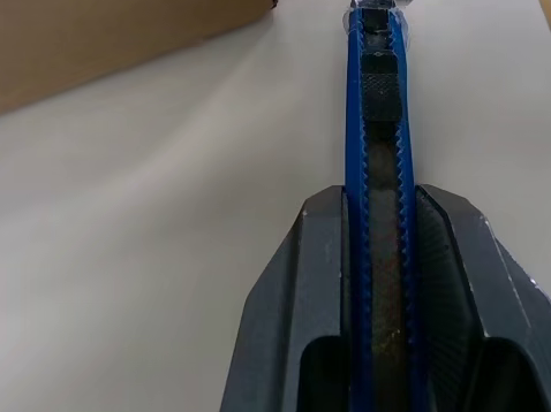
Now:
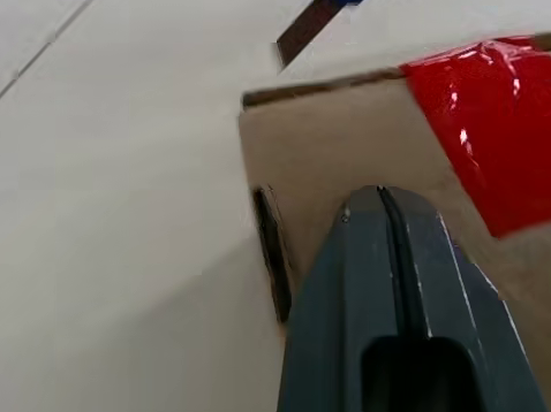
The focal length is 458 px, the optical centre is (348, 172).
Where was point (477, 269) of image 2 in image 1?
on the gripper
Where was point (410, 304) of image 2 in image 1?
on the gripper
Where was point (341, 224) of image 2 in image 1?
on the gripper
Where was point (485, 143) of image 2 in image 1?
out of view
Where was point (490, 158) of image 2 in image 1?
out of view
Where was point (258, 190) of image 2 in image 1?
on the gripper
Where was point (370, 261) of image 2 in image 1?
on the gripper
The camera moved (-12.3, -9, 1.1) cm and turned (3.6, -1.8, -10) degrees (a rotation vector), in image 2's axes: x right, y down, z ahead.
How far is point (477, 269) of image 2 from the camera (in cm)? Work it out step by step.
In image 1: it moves with the camera, so can't triangulate
Depth by eye ≈ 6.9 cm
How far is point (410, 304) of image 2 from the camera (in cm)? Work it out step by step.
In image 1: it moves with the camera, so can't triangulate
Depth by eye ≈ 6.1 cm
